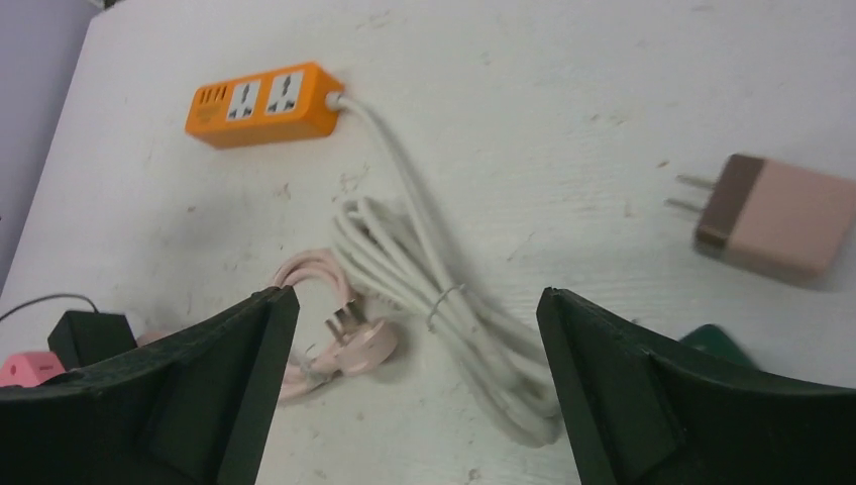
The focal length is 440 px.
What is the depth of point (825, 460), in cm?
4.9
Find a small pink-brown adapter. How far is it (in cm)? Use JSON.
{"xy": [779, 209], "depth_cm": 16.9}
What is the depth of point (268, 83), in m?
0.356
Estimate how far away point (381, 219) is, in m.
0.273
